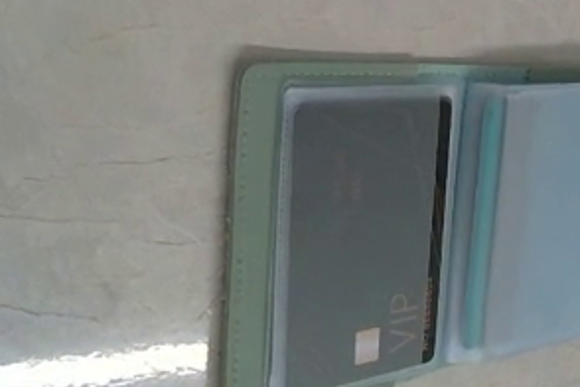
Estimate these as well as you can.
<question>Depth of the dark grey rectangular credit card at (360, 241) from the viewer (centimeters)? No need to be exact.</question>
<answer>23 cm</answer>
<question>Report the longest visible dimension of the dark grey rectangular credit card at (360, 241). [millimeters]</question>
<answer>87 mm</answer>
